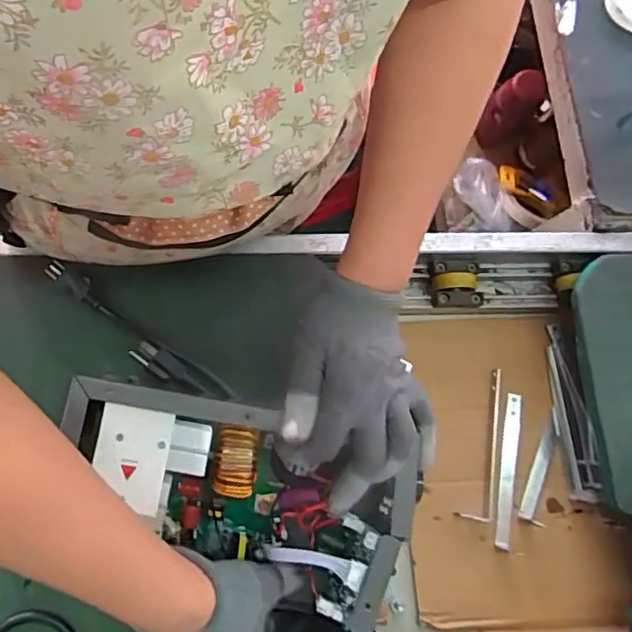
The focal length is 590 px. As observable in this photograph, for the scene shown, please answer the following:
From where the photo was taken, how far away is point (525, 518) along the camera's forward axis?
704mm

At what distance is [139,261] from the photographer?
0.452 m

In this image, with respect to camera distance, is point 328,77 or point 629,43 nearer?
point 328,77

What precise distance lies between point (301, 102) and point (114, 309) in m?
0.365

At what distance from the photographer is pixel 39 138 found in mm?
220

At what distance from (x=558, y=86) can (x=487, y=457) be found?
1.474 feet

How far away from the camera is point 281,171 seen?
31.2 centimetres

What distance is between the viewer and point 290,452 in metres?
0.438

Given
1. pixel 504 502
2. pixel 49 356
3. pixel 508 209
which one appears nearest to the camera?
pixel 49 356

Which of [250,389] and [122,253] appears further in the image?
[250,389]

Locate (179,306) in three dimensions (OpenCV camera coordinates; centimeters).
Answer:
(-14.3, -1.2, 58.8)

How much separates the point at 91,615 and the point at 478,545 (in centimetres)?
40.1

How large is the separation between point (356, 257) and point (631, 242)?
0.419 m

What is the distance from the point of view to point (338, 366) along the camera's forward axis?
412 millimetres

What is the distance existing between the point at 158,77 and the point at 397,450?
1.029 ft

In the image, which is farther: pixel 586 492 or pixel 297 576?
pixel 586 492

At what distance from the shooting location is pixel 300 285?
612 millimetres

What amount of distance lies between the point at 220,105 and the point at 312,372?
22.1cm

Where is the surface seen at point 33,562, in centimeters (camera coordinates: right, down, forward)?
(-14.7, 12.4, 30.2)

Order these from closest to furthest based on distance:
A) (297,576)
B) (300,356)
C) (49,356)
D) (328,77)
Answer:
(328,77), (300,356), (297,576), (49,356)

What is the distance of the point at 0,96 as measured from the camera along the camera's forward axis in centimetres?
19.4

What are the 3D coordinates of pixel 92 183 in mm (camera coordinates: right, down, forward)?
(-108, -63, 262)

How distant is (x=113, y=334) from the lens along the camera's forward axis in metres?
0.564
